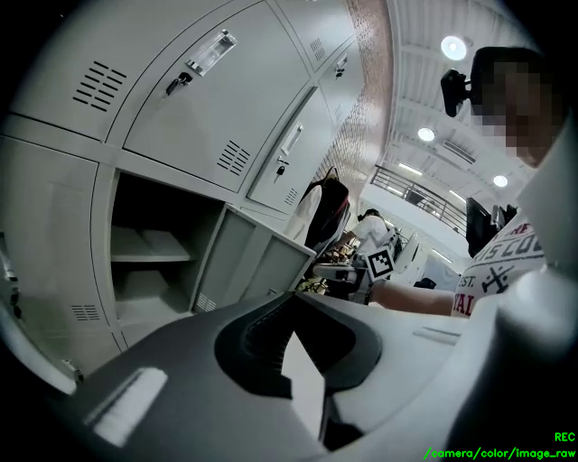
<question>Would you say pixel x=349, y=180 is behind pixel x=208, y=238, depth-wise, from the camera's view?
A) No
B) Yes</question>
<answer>B)</answer>
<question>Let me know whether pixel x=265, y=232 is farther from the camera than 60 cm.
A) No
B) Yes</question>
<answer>A)</answer>
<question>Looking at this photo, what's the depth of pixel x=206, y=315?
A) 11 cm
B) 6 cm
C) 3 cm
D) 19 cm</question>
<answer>B)</answer>
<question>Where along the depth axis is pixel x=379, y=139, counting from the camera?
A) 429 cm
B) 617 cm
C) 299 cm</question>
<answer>C)</answer>
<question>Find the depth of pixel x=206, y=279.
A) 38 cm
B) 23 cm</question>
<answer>A)</answer>
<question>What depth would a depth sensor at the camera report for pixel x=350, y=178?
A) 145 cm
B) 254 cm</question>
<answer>B)</answer>
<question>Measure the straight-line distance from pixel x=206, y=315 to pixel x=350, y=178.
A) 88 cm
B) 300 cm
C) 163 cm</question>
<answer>B)</answer>
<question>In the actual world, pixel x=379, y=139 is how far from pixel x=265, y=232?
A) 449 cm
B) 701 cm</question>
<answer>A)</answer>
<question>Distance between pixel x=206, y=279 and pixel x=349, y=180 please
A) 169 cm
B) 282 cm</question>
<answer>B)</answer>
